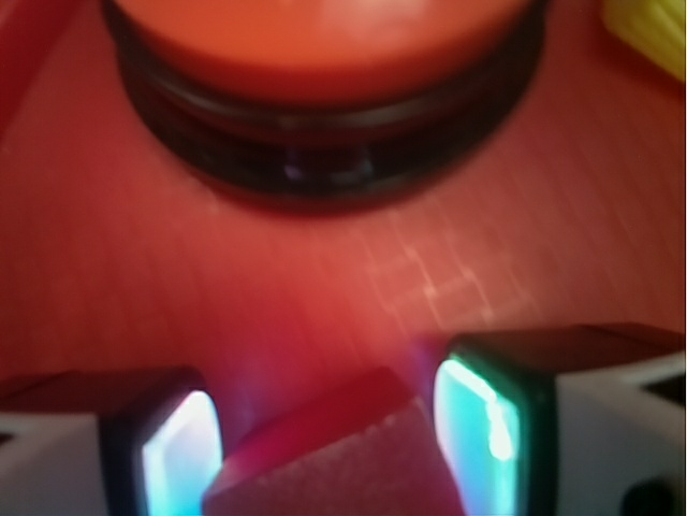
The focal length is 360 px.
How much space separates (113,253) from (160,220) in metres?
0.01

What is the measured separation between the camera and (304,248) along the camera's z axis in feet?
0.23

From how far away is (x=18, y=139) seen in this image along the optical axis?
0.249ft

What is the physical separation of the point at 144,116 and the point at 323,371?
59mm

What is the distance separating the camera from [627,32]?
2.57 inches

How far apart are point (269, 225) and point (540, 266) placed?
5.3 cm

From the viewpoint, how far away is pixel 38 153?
2.95 inches

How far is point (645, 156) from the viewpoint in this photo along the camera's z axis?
2.68 inches

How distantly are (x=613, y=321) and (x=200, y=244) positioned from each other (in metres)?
0.08

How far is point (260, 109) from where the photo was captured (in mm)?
48

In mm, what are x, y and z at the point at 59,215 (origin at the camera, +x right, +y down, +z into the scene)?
(-57, -10, 73)

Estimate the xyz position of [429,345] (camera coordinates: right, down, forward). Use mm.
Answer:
(19, 15, 65)

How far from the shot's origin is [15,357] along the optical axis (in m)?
0.07

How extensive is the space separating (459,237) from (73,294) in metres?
0.08

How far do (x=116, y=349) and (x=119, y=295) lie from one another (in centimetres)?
1.1

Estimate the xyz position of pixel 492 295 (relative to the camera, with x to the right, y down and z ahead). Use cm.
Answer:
(3.1, 0.6, 6.6)

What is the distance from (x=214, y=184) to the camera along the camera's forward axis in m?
0.07

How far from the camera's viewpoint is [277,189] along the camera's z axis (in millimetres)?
61
